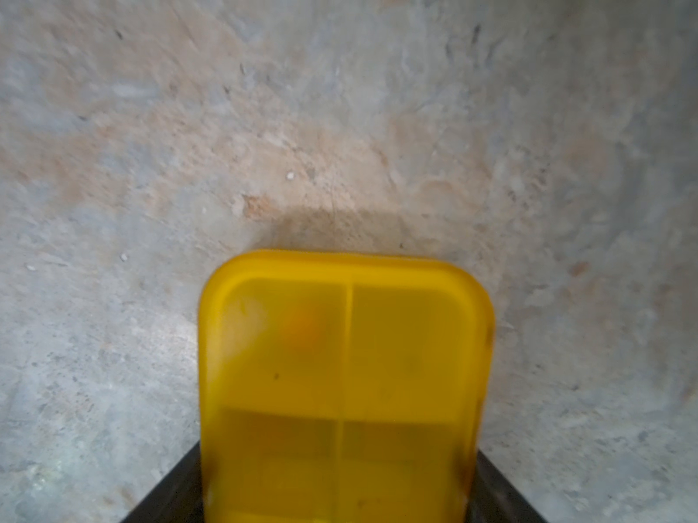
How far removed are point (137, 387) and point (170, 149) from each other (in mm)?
70

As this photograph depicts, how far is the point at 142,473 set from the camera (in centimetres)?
9.3

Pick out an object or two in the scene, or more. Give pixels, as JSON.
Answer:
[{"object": "orange-yellow pillbox", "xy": [343, 361]}]

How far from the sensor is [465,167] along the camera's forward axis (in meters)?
0.086

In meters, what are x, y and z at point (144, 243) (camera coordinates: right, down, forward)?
(-0.060, -0.005, 0.082)

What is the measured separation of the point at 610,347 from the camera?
0.320 feet

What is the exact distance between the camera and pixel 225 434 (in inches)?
2.64

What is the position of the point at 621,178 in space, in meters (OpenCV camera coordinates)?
(0.075, -0.021, 0.089)

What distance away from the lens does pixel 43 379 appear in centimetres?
8.6

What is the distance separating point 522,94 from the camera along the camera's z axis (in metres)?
0.084

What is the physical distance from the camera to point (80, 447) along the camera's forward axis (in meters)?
0.090

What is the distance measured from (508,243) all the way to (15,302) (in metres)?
0.150

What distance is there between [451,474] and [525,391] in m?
0.043

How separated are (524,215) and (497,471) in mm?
65

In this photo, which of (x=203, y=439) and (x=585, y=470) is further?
(x=585, y=470)

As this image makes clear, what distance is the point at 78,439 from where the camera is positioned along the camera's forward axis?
90mm
